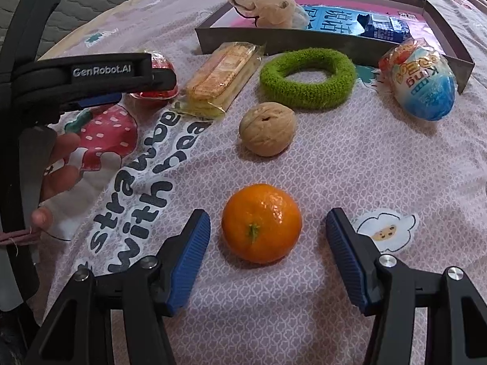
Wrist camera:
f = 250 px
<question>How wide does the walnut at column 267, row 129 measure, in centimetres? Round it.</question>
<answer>It's about 3 centimetres across.</answer>
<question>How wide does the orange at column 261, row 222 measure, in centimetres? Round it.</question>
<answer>It's about 4 centimetres across.</answer>
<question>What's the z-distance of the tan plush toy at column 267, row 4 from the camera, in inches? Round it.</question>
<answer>The camera is 9 inches from the tan plush toy at column 267, row 4.</answer>
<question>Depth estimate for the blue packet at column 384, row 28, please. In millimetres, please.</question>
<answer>About 215 millimetres.</answer>
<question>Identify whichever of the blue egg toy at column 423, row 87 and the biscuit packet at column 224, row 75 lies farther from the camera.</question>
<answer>The biscuit packet is further.</answer>
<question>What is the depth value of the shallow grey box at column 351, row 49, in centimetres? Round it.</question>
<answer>21 centimetres or so.</answer>
